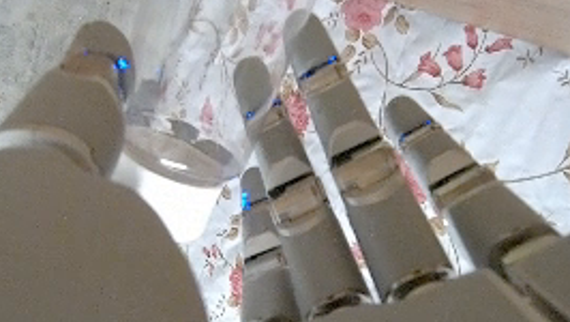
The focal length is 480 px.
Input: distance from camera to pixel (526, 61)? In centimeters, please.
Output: 50.0
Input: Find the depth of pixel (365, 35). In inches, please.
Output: 24.1
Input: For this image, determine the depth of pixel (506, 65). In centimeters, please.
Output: 51.0
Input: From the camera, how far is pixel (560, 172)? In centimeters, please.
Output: 47.9
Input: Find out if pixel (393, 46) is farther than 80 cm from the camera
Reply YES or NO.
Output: NO
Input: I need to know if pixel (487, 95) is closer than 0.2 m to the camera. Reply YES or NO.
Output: NO
